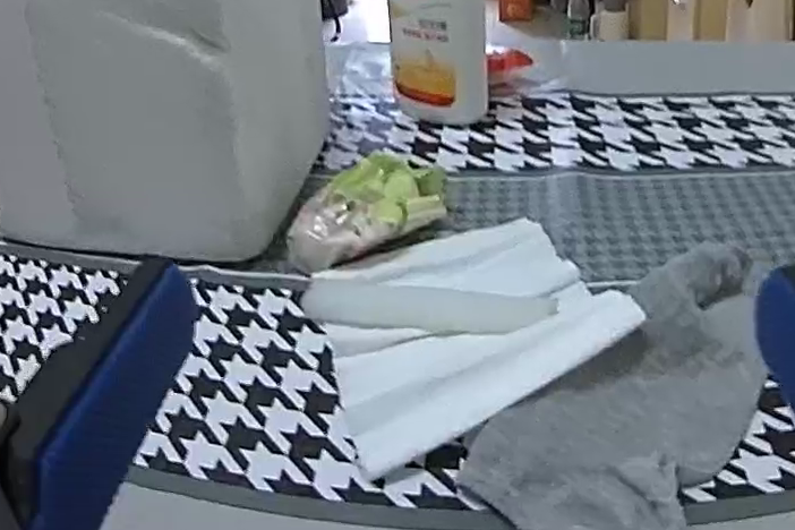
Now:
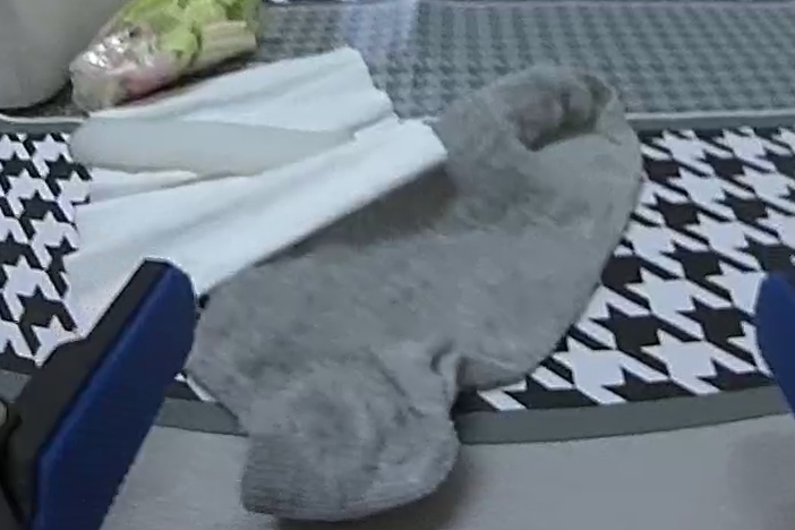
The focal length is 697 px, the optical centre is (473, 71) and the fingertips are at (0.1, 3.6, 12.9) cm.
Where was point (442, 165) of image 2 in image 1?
[640, 327]
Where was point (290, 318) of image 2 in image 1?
[543, 445]
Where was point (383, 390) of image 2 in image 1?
[624, 491]
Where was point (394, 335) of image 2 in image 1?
[624, 453]
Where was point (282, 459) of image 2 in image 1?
out of view
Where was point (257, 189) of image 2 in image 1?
[501, 349]
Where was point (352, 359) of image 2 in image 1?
[595, 472]
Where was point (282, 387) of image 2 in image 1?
[544, 495]
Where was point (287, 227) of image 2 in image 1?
[532, 378]
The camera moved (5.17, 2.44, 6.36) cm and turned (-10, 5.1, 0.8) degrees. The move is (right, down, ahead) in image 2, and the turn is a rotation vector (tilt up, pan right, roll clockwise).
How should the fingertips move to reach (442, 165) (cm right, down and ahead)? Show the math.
Match in image 1: (640, 327)
Lens distortion: too large to triangulate
Depth by eye ~ 20.4 cm
Right of the camera = (x - centre x) * depth / focal length = (442 - 473) * 20.4 / 697 = -0.9 cm
Down from the camera = (y - centre y) * depth / focal length = (165 - 71) * 20.4 / 697 = 2.8 cm
From the fingertips = (right, down, depth) - fingertips = (-0.9, 2.8, 20.4) - (0.1, 3.6, 12.9) = (-1.0, -0.8, 7.5) cm
Between the fingers? no
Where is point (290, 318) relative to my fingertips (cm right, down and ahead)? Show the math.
Match in image 1: (543, 445)
Lens distortion: too large to triangulate
Depth by eye ~ 16.3 cm
Right of the camera ~ -4.6 cm
Down from the camera ~ 6.2 cm
From the fingertips = (right, down, depth) - fingertips = (-4.6, 6.2, 16.3) - (0.1, 3.6, 12.9) = (-4.7, 2.6, 3.4) cm
Between the fingers? no
